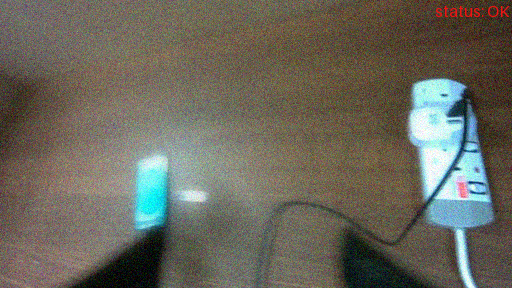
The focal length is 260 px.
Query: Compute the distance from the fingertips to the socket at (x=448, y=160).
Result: 13.6 in
